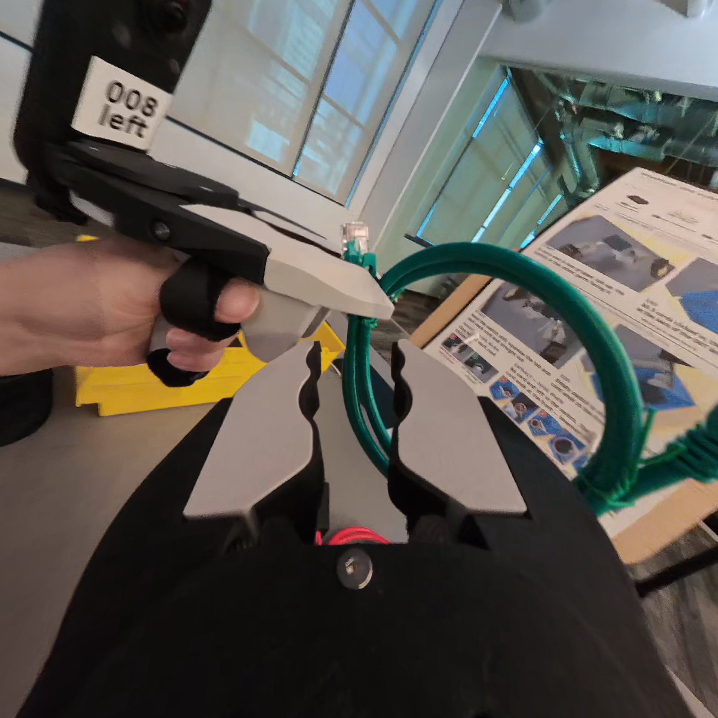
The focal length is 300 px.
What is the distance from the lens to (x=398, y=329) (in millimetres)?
3303

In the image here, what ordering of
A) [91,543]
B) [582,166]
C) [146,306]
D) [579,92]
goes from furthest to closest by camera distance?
[582,166] > [579,92] > [91,543] > [146,306]

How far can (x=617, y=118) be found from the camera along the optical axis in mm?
3041

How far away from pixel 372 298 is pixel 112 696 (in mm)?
117

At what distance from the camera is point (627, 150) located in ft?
10.950

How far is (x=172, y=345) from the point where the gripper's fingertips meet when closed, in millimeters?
96

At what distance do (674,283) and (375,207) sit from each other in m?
3.394

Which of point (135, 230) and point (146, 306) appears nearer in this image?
point (135, 230)

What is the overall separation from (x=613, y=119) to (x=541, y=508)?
4645 millimetres

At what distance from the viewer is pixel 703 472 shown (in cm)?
6.8

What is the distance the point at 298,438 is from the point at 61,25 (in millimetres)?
169

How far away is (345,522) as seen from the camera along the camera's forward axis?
1.132ft

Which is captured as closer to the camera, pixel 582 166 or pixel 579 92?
pixel 579 92

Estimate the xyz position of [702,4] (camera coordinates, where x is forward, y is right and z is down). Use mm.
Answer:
(1727, 1967, -2034)

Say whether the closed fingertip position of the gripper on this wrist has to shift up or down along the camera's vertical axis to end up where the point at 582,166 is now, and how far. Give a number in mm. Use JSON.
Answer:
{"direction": "up", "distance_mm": 2780}

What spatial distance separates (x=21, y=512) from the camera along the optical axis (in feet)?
0.736

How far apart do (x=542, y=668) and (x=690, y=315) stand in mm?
433

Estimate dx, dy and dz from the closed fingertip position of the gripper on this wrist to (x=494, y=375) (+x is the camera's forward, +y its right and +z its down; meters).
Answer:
(0.238, 0.174, 0.028)

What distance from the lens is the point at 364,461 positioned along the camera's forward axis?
43.4 centimetres

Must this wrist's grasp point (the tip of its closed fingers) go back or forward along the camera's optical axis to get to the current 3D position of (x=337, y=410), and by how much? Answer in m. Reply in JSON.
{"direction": "forward", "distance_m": 0.350}

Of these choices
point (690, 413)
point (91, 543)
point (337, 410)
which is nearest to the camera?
point (91, 543)

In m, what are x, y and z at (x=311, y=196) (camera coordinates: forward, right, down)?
(3.001, -0.475, -1.619)

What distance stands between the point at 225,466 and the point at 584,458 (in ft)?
1.235

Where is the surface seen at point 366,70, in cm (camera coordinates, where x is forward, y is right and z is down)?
(262.0, 6.3, -251.2)

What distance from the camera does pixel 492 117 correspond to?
375.1cm

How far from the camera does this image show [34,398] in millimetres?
275
